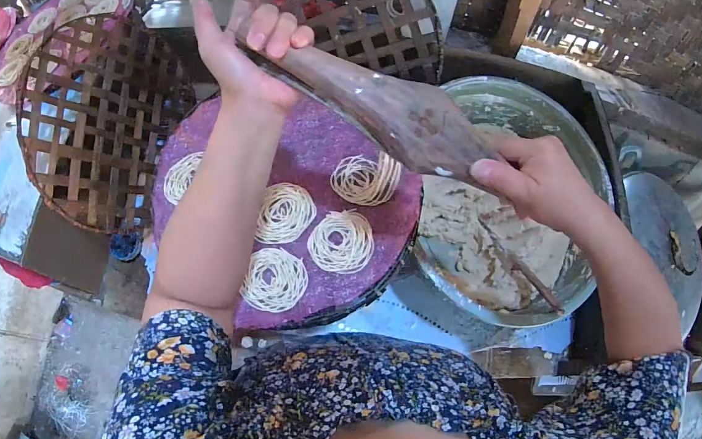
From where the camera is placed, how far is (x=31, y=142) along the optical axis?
384 millimetres

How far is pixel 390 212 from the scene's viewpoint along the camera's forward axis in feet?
1.550

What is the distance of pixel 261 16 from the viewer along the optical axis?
0.255 meters

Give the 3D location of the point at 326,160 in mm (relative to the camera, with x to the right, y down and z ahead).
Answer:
(-32, -78, 499)

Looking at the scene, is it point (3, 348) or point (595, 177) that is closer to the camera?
point (595, 177)

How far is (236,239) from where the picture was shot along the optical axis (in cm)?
31.4

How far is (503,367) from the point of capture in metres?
0.616

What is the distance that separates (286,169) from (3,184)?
1.563ft

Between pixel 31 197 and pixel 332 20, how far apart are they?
0.596 metres

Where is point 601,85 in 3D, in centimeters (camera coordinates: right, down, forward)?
(65.2, -29.9, 75.9)

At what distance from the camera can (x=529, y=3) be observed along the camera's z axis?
0.576m

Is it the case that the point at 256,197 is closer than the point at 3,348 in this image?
Yes

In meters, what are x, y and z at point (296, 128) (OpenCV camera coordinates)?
(-0.074, -0.125, 0.505)

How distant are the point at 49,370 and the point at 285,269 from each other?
4.941 feet

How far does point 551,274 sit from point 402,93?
500 mm

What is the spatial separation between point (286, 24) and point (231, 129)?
0.312 ft

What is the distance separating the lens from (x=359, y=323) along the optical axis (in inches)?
24.71

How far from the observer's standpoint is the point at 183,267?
0.306 m

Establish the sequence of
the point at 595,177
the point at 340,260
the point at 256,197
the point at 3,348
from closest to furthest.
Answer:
the point at 256,197
the point at 340,260
the point at 595,177
the point at 3,348

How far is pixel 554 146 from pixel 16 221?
0.675m

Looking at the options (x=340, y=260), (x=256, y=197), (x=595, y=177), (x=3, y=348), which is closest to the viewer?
(x=256, y=197)

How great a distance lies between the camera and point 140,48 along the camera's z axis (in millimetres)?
563
